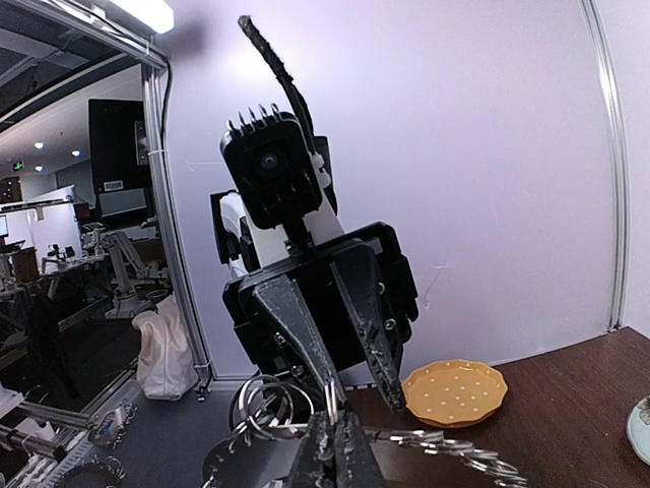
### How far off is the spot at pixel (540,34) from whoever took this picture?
roughly 22.1 in

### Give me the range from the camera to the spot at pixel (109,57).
roughly 101.7 in

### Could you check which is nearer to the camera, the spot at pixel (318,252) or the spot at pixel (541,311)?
the spot at pixel (318,252)

